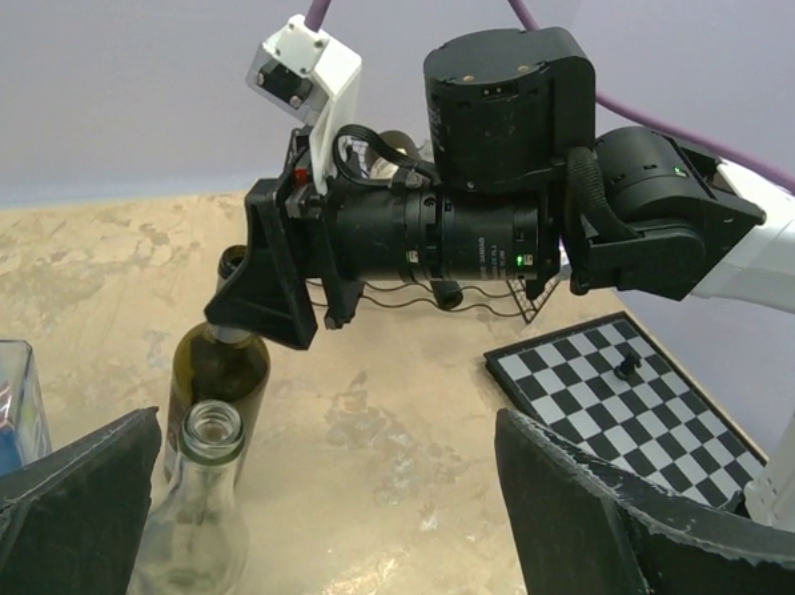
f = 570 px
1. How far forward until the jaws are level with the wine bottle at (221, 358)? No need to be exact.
17 cm
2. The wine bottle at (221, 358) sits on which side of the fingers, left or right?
Left
